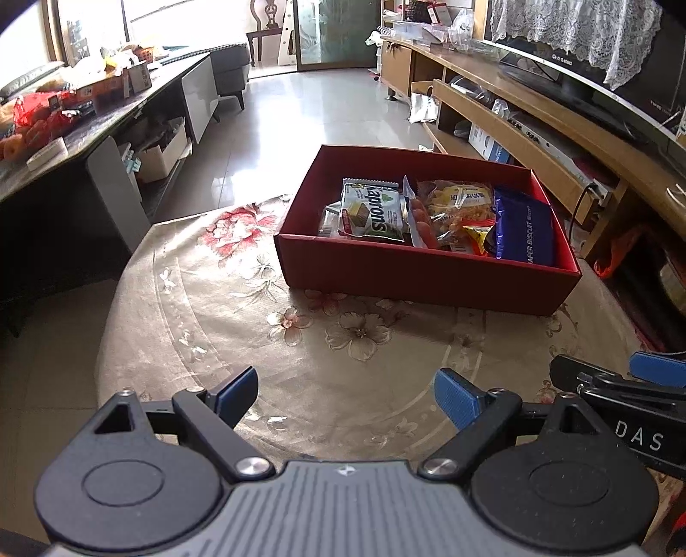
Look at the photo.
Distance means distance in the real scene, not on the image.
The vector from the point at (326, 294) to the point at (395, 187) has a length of twelve centimetres.
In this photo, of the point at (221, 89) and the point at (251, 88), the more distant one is the point at (251, 88).
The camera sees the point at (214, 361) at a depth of twenty-six centimetres.
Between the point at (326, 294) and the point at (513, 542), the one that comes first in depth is the point at (513, 542).
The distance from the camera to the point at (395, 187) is thirty centimetres.
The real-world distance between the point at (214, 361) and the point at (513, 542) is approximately twenty-seven centimetres.
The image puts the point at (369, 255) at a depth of twenty-five centimetres.
